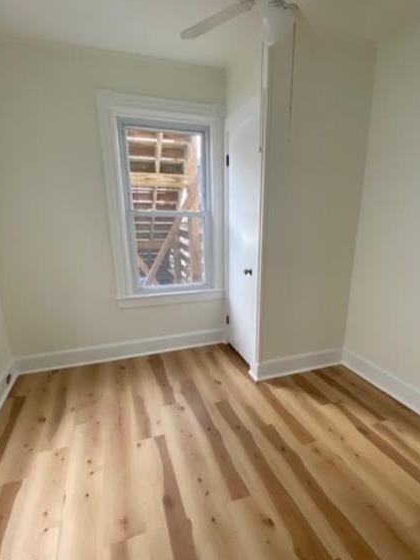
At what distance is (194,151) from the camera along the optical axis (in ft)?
9.99

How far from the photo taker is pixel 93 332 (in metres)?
2.99

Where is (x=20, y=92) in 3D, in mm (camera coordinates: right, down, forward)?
(-1331, -1319, 2514)

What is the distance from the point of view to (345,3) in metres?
1.89

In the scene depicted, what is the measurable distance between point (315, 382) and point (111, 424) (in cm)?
159

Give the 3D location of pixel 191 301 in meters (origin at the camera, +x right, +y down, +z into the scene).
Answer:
(-0.17, 0.23, 3.18)

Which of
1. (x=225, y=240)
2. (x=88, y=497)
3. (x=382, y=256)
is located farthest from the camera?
(x=225, y=240)

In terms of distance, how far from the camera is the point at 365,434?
190cm

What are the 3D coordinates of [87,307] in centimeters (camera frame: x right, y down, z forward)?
(-108, 27, 294)

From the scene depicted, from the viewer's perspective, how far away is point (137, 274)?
3046 millimetres

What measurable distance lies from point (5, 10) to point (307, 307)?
2.77 m

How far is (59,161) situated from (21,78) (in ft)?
1.82

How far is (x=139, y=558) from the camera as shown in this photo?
1.25m

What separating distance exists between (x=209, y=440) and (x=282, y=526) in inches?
26.6

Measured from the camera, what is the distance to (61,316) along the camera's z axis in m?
2.88

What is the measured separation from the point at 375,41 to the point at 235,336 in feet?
8.34

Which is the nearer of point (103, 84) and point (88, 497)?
point (88, 497)

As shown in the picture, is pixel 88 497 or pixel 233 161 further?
pixel 233 161

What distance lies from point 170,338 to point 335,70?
257 cm

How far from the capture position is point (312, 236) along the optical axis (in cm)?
249

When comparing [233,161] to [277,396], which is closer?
[277,396]

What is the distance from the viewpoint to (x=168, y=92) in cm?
280

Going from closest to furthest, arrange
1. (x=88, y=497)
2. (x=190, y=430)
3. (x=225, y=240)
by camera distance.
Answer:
(x=88, y=497) < (x=190, y=430) < (x=225, y=240)
